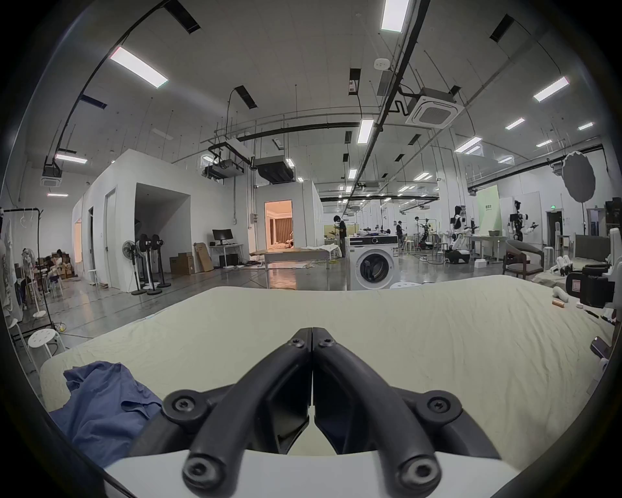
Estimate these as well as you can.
| estimated depth of the surface at (311, 195) (feet) | 23 |
| range the surface at (311, 195) to the surface at (365, 217) (feet) | 9 |
| est. distance the surface at (195, 246) to the surface at (413, 376) (feet) | 19 |
